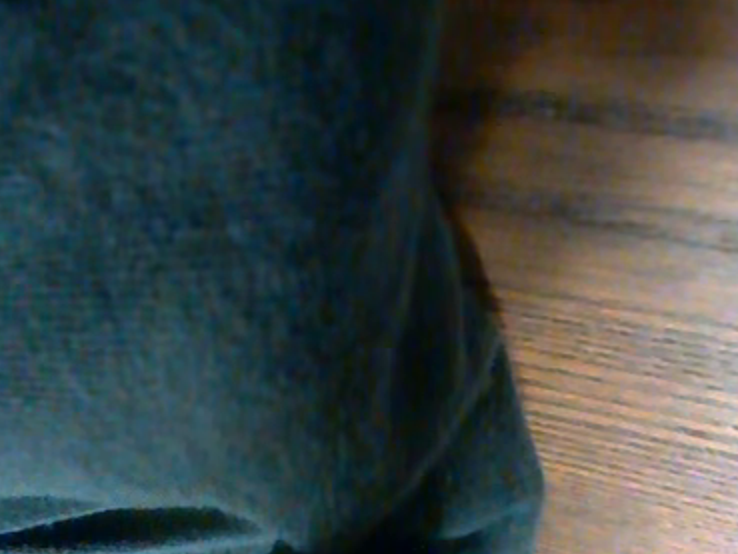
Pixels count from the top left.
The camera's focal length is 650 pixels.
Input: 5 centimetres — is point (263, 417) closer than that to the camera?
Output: No.
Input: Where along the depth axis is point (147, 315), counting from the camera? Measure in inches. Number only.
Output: 2.6
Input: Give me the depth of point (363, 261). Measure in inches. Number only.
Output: 2.4
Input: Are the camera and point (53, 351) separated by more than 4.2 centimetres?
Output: Yes.
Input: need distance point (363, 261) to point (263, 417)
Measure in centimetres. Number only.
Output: 2.0
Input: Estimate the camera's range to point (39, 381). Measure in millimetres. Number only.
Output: 73
